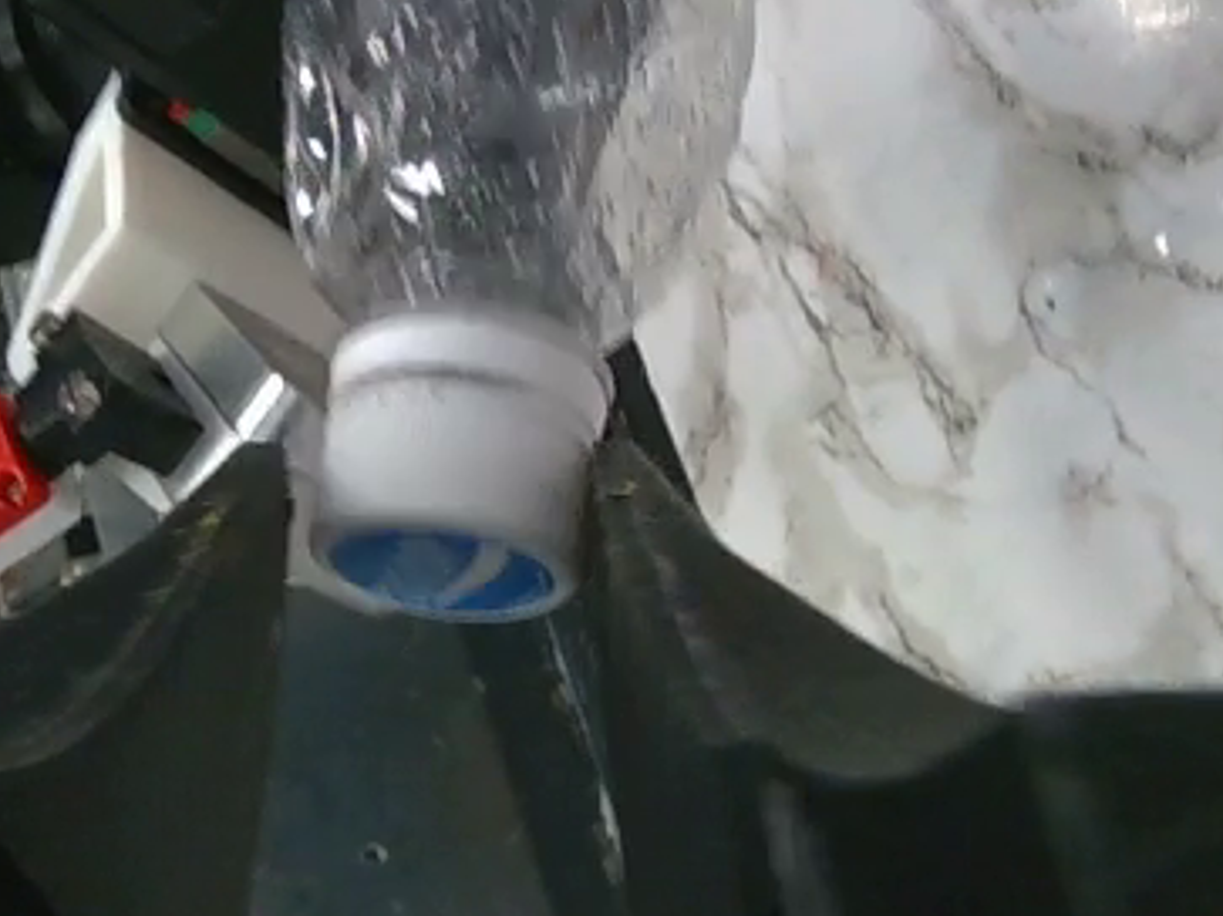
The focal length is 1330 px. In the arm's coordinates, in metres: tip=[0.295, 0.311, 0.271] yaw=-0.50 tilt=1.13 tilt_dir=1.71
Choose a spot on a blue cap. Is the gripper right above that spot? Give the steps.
Blue cap: pixel (446, 564)
Spot straight below the gripper: (440, 468)
Gap right in the image ≈ 0.010 m
Gap up in the image ≈ -0.008 m
Image right, in the arm's axes = (cos(yaw), sin(yaw)) = (cos(-0.50), sin(-0.50)) = (0.878, -0.479)
Image up, in the arm's axes = (-sin(yaw), cos(yaw)) = (0.479, 0.878)
Move = gap right * image right + gap up * image up = 0.010 * (0.878, -0.479) + (-0.008) * (0.479, 0.878) = (0.005, -0.012) m
New position = tip + move = (0.295, 0.311) + (0.005, -0.012) = (0.300, 0.299) m
Length of the move = sqrt(0.005^2 + (-0.012)^2) = 0.013 m
Lined up (within 0.02 m)? 0.013 < 0.02, so yes
